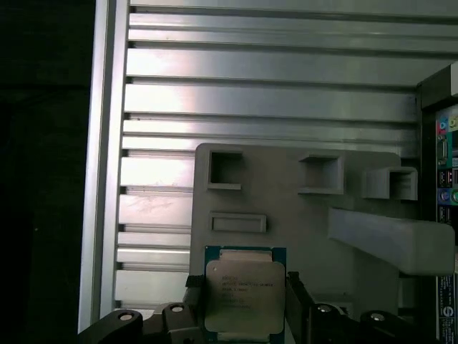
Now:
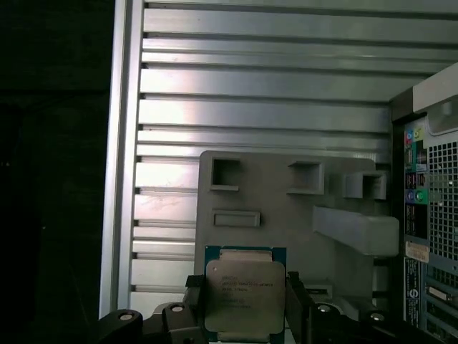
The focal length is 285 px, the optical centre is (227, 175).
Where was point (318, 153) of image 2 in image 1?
[334, 146]
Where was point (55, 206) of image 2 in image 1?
[48, 206]
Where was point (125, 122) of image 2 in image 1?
[109, 110]
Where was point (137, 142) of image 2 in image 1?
[122, 134]
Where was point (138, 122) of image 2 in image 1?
[124, 110]
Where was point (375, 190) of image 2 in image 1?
[403, 189]
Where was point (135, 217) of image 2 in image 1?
[120, 221]
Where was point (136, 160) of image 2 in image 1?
[121, 155]
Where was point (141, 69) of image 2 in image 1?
[127, 49]
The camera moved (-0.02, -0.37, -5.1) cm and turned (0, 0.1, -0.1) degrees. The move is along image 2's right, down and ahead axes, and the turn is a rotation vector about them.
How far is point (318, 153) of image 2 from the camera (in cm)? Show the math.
Same point in image 1: (334, 146)
Lens distortion: small
With the camera's turn undone = (334, 146) rotated by (0, -0.1, 0.1) degrees = (333, 146)
Shift in x = 333 - 318 = 15 px
Pixels from centre = 333 - 227 = 106 px
Depth = (focal length × move right - pixels from centre × move ahead) / shift = (285 × (-0.02) - 106 × (-5.1)) / 15 = (-5.7 - (-540.6)) / 15 = 534.9 / 15 = 35.7 cm
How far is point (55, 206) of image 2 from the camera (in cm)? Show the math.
Same point in image 1: (48, 206)
Lens distortion: small
With the camera's turn undone = (48, 206) rotated by (0, -0.1, 0.1) degrees = (47, 206)
Shift in x = 47 - 55 = -8 px, too small to triangulate
Depth by eye ≈ 118.6 cm
